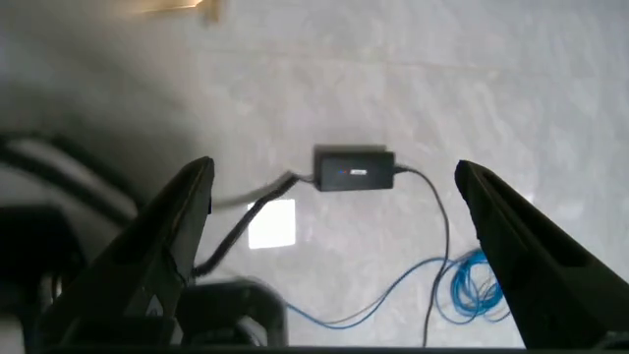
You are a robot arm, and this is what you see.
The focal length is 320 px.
What distance separates the point at <250, 332> from the camera? (in millimeters)
Answer: 326 mm
What distance separates the point at <265, 259> from the camera? (in millimeters)
Answer: 823 mm
What distance separates the point at <380, 273> from the camera? (in millimeters)
Answer: 928 mm
What distance separates the point at <595, 216> from the camera? (in millimeters)
Answer: 1184 mm
What distance separates the point at <313, 56> from the camera? (in millimeters)
Answer: 778 mm
What distance separates the point at <449, 296> from the camera? (in millimeters)
Answer: 1015 mm
